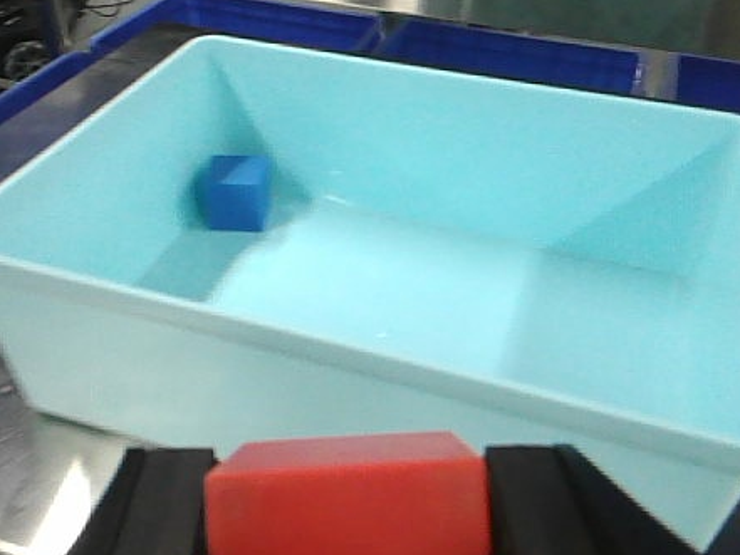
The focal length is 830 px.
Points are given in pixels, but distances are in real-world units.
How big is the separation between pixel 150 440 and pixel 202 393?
0.056 metres

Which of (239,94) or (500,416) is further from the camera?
(239,94)

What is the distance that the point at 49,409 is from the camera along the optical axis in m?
0.386

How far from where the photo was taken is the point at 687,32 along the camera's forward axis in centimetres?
63.3

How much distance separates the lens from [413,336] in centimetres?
43.8

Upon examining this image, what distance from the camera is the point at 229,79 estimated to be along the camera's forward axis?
50.8 centimetres

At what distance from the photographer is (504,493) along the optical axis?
0.319 feet

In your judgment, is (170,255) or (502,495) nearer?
(502,495)

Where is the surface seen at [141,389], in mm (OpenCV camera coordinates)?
(-97, 48, 349)

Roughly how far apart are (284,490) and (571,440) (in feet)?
0.670

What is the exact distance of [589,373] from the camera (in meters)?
0.421

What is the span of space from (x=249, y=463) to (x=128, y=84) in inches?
25.13

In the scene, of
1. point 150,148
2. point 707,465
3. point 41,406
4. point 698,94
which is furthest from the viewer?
point 698,94

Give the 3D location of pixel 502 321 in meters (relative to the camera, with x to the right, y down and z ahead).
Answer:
(0.071, 0.024, 0.449)

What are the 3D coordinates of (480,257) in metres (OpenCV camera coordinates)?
(0.066, -0.012, 0.494)

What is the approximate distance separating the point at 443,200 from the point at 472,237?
0.094 ft

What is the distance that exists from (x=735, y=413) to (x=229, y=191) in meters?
0.297

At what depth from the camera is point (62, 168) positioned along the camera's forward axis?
1.276ft

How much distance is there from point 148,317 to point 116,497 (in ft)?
0.733

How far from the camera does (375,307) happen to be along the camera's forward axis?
456 millimetres

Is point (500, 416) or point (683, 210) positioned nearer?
point (500, 416)

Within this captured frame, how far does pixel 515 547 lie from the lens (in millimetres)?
89

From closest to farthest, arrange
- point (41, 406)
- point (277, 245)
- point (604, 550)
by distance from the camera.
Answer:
point (604, 550)
point (41, 406)
point (277, 245)
